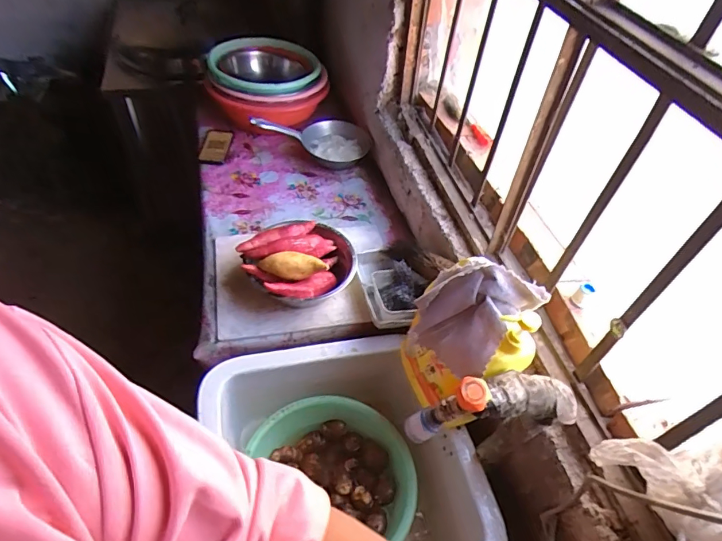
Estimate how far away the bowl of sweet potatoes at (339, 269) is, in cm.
99.0
